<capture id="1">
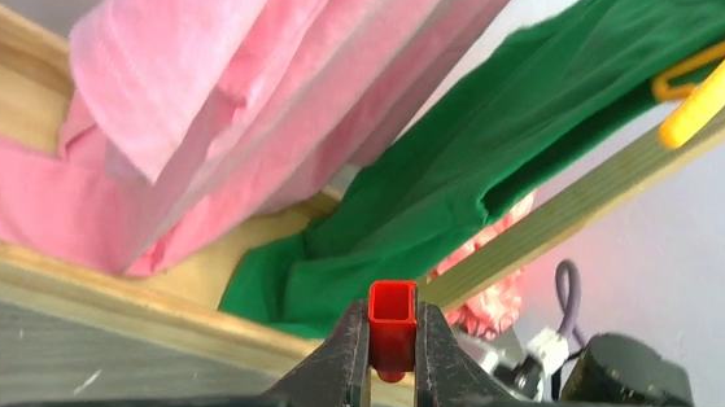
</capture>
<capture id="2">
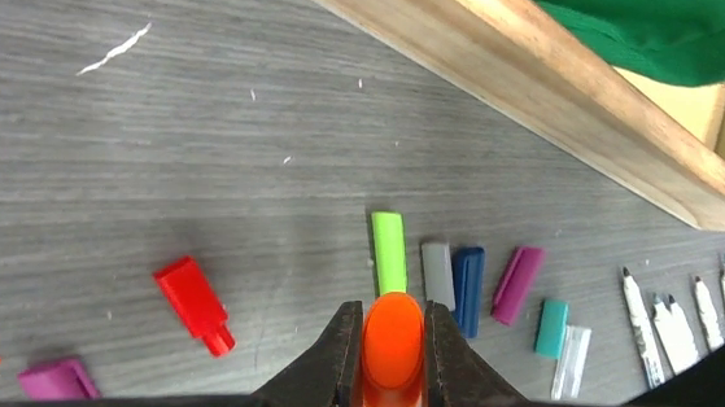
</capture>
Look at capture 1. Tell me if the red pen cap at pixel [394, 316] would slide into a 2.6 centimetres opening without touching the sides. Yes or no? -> yes
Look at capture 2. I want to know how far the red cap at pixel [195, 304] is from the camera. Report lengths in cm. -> The red cap at pixel [195, 304] sits about 16.1 centimetres away.
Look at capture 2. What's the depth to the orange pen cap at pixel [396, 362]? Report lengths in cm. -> Its depth is about 11.7 centimetres.
